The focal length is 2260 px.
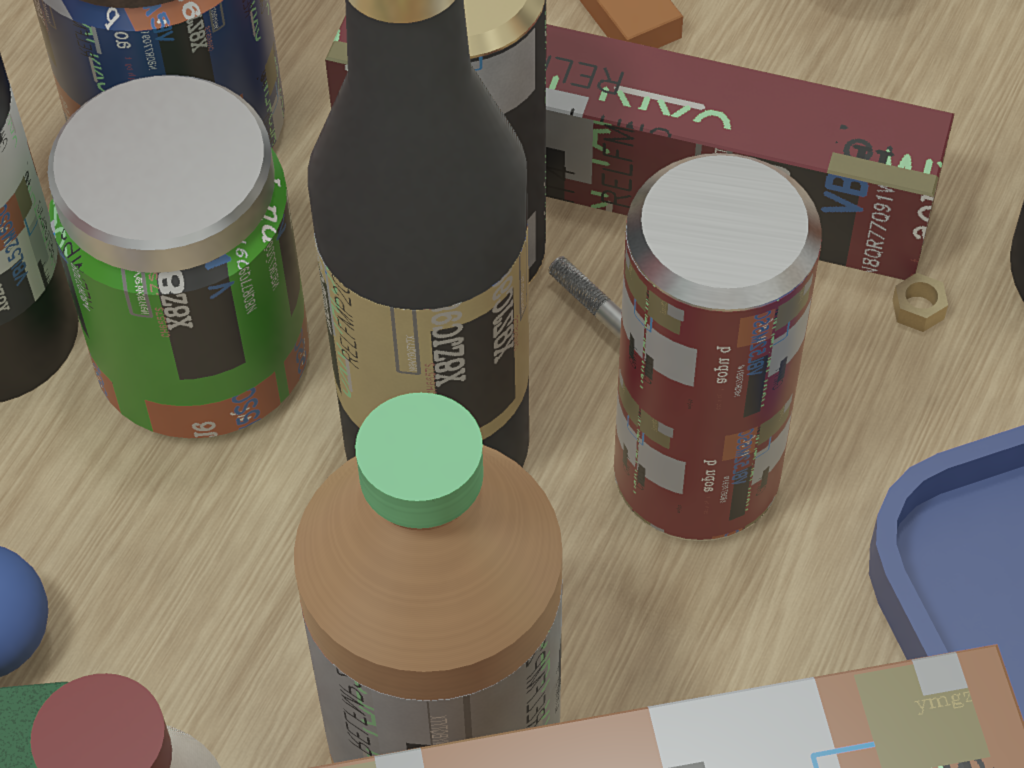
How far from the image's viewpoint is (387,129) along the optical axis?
1.890ft

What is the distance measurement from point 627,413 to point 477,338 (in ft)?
0.20

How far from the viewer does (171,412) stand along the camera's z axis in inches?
28.07

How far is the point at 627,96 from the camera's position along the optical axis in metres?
0.75

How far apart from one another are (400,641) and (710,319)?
124 mm

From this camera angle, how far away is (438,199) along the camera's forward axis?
0.59 metres

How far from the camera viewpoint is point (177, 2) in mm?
707

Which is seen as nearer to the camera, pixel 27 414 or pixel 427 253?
pixel 427 253

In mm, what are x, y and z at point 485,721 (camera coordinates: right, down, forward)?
(-7, 88, 589)

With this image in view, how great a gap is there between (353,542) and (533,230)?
8.30 inches

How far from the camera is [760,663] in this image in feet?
2.25

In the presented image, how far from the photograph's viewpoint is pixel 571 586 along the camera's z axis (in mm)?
701

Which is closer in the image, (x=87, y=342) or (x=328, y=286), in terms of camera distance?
(x=328, y=286)

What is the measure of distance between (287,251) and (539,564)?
0.17 metres

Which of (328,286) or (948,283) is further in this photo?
(948,283)

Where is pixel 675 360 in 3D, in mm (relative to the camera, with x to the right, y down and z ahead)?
(45, -7, 625)

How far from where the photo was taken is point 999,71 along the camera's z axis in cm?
81.3
